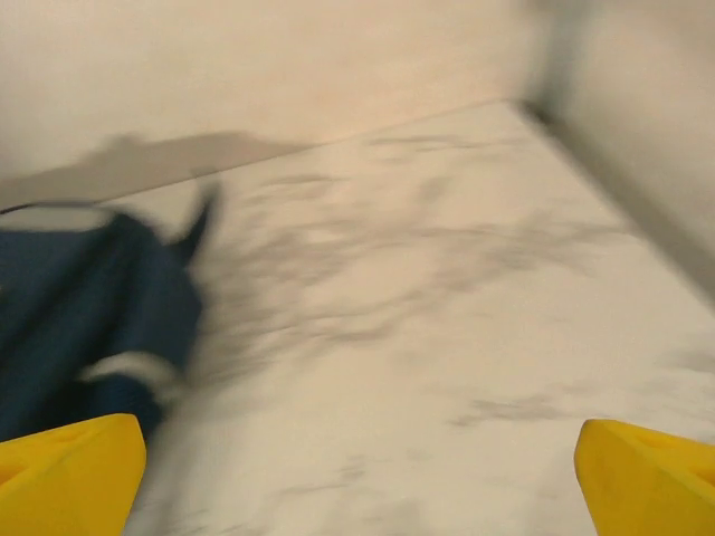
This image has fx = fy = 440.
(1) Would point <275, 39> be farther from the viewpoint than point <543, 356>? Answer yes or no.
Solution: Yes
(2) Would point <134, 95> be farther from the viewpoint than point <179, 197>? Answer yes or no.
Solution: No
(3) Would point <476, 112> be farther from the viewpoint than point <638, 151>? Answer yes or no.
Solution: Yes
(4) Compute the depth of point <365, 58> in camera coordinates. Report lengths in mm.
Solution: Looks like 433 millimeters.
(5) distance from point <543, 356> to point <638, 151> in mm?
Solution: Looks like 230 millimeters.
